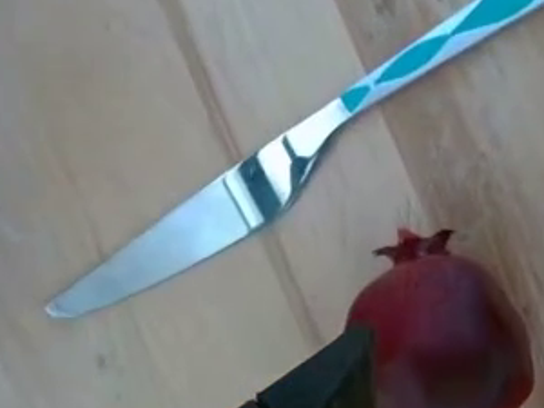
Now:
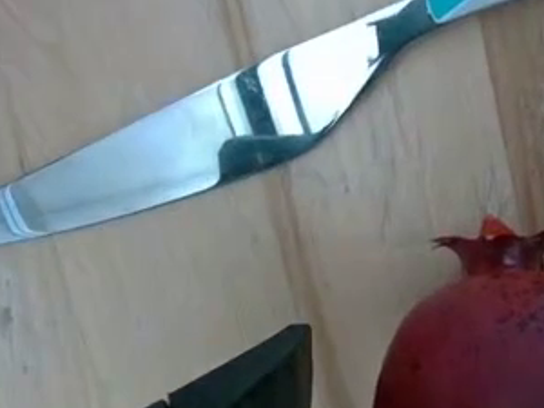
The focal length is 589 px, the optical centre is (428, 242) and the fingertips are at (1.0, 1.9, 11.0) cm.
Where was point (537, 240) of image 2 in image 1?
[438, 237]
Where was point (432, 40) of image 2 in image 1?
[350, 127]
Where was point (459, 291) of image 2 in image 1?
[389, 275]
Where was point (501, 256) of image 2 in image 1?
[416, 251]
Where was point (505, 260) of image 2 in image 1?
[418, 253]
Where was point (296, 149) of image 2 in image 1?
[278, 211]
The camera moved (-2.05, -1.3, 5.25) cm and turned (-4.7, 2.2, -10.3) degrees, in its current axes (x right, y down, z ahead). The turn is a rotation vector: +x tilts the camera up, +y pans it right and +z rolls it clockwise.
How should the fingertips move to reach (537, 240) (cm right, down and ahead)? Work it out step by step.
In image 1: (438, 237)
Lens distortion: small
With the camera's turn undone = (438, 237) rotated by (4.7, -2.2, 10.3) degrees = (421, 189)
Parallax in x = 421 - 537 = -116 px
Pixels from centre = 421 - 428 = -7 px
Depth = (focal length * move right - pixels from centre * move ahead) / parallax = (589 * (-2.05) - (-7) * 5.25) / (-116) = (-1207.45 - (-36.75)) / (-116) = -1170.7 / (-116) = 10.1 cm
Right of the camera = (x - centre x) * depth / focal length = (537 - 428) * 10.1 / 589 = 1.9 cm
Down from the camera = (y - centre y) * depth / focal length = (240 - 242) * 10.1 / 589 = 0.0 cm
From the fingertips = (right, down, depth) - fingertips = (1.9, 0.0, 10.1) - (1.0, 1.9, 11.0) = (0.9, -1.9, -0.9) cm
Is that point where the fingertips would close? no
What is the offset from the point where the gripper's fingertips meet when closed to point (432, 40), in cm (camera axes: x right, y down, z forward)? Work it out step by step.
In image 1: (350, 127)
Lens distortion: small
With the camera's turn undone = (350, 127) rotated by (4.7, -2.2, 10.3) degrees = (352, 61)
Parallax in x = 352 - 432 = -80 px
Pixels from centre = 352 - 428 = -76 px
Depth = (focal length * move right - pixels from centre * move ahead) / parallax = (589 * (-2.05) - (-76) * 5.25) / (-80) = (-1207.45 - (-399)) / (-80) = -808.45 / (-80) = 10.1 cm
Right of the camera = (x - centre x) * depth / focal length = (432 - 428) * 10.1 / 589 = 0.1 cm
Down from the camera = (y - centre y) * depth / focal length = (40 - 242) * 10.1 / 589 = -3.5 cm
From the fingertips = (right, down, depth) - fingertips = (0.1, -3.5, 10.1) - (1.0, 1.9, 11.0) = (-0.9, -5.4, -0.9) cm
Is that point where the fingertips would close? no
